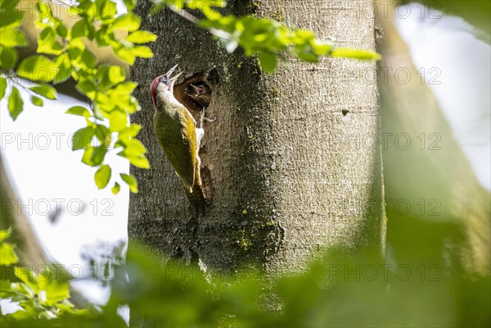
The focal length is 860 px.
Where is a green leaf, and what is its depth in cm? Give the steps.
Location: (355, 53)
Edge pixels: (332, 52), (381, 56)
Size in the image = √((381 − 332)² + (56 − 52)²) = 49 px
Real size ≈ 7.0 cm
Depth = focal length × real size ÷ size in the image = 860 × 7.0 ÷ 49 = 122.9 cm
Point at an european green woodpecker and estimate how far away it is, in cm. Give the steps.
Location: (179, 137)
Edge pixels: (159, 76), (202, 214)
Size in the image = √((202 − 159)² + (214 − 76)²) = 145 px
Real size ≈ 29.1 cm
Depth = focal length × real size ÷ size in the image = 860 × 29.1 ÷ 145 = 172.6 cm
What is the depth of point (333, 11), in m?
1.624
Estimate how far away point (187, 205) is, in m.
1.631
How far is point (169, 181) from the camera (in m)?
1.683
